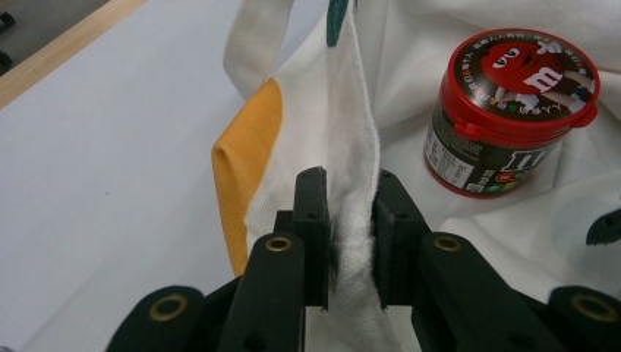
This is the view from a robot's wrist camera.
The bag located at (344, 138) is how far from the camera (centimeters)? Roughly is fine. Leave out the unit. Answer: 12
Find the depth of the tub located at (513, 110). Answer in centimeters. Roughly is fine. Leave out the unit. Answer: 14
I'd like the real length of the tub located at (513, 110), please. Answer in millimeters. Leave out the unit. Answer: 88
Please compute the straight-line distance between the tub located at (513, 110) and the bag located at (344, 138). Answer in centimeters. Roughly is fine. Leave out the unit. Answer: 8
